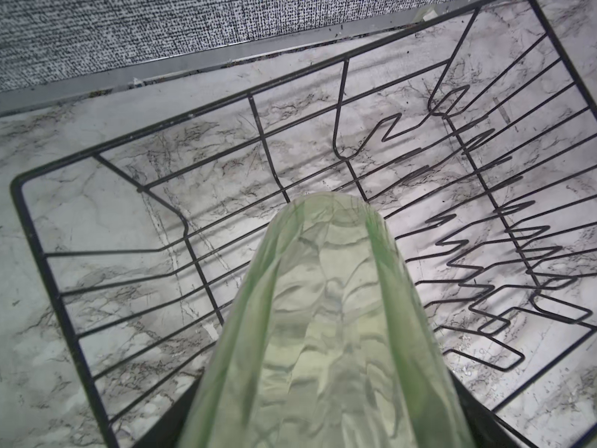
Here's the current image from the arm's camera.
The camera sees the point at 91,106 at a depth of 12.1 in.
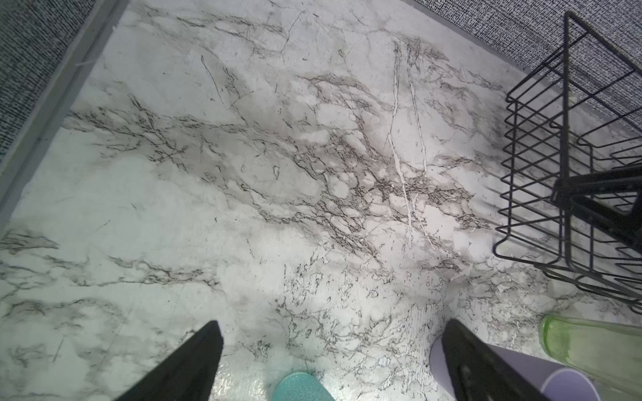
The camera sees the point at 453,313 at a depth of 12.3 in.
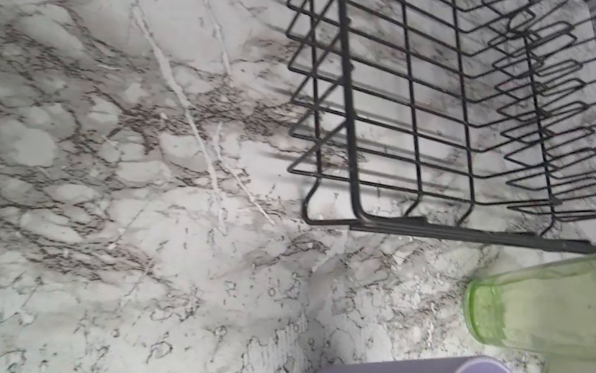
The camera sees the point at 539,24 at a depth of 25.5 in.
